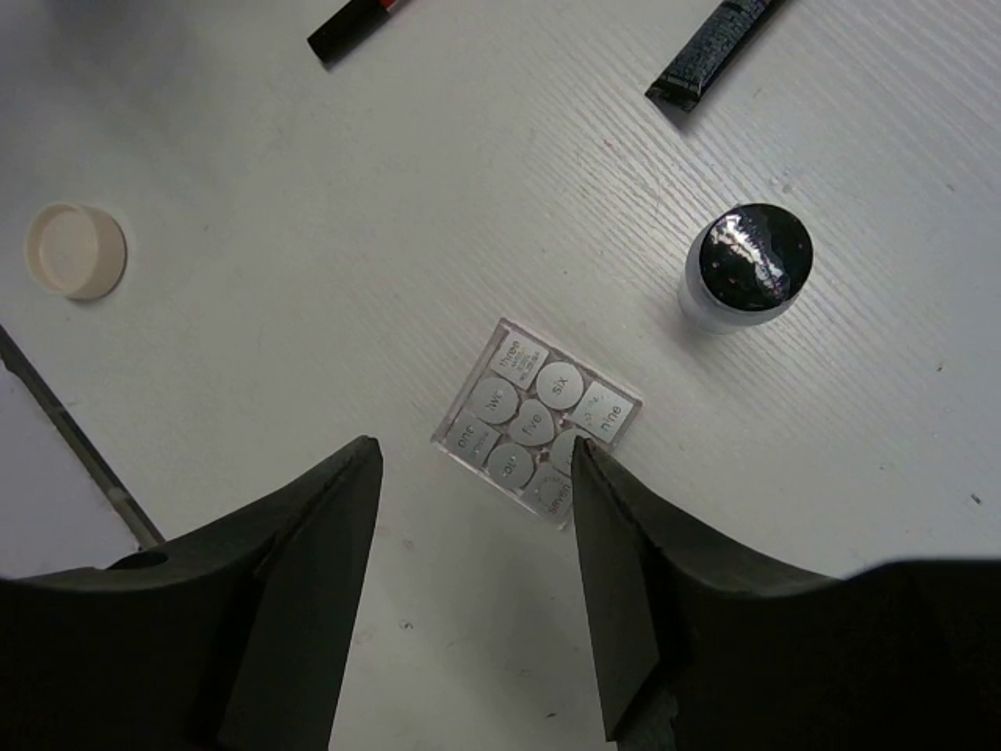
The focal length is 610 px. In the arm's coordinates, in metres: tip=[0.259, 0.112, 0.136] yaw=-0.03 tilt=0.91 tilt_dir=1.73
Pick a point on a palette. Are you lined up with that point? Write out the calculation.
Palette: pixel (529, 398)
Going straight down, the gripper lands at: (549, 424)
Gap right in the image ≈ -0.009 m
Gap up in the image ≈ 0.011 m
Image right, in the arm's axes = (cos(yaw), sin(yaw)) = (cos(-0.03), sin(-0.03)) = (1.000, -0.030)
Image up, in the arm's axes = (-sin(yaw), cos(yaw)) = (0.030, 1.000)
Move = gap right × image right + gap up × image up = -0.009 × (1.000, -0.030) + 0.011 × (0.030, 1.000) = (-0.009, 0.011) m
Target = tip + move = (0.259, 0.112) + (-0.009, 0.011) = (0.250, 0.123) m
Length of the move = √((-0.009)² + 0.011²) = 0.014 m
Lined up (within 0.02 m)? 0.014 < 0.02, so yes
